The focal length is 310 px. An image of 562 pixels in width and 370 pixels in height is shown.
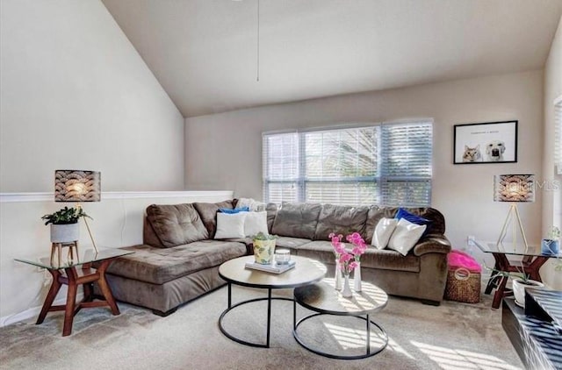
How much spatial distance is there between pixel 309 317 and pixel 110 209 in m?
2.44

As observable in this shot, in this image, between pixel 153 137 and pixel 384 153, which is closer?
pixel 384 153

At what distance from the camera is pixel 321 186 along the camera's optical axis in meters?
4.75

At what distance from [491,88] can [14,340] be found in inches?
206

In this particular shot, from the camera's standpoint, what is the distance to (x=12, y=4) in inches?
131

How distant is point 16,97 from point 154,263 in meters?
2.46

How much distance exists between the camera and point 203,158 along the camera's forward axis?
568 centimetres

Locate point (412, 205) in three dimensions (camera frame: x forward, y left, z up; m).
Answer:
(4.14, -1.73, -0.27)

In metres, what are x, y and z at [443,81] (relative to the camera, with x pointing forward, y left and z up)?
(3.97, -2.05, 1.31)

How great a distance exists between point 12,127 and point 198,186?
2.81 meters

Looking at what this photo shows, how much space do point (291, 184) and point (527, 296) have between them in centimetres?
329

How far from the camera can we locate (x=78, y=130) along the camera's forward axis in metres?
4.00

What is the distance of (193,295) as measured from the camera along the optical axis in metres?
3.00

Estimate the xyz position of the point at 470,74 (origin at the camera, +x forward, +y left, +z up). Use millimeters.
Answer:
(3807, -2289, 1333)

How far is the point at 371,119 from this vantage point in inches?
173

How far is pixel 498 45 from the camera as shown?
11.1ft

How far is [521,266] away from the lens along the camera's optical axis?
9.96ft

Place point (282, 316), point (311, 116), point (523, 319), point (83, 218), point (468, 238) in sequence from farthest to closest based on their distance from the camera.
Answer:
1. point (311, 116)
2. point (468, 238)
3. point (83, 218)
4. point (282, 316)
5. point (523, 319)

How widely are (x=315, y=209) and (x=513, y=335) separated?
2.51 meters

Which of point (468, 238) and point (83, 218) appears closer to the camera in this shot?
point (83, 218)

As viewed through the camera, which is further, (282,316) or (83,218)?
(83,218)

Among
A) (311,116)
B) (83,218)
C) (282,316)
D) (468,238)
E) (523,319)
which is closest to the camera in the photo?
(523,319)

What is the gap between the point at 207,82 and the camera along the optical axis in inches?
192
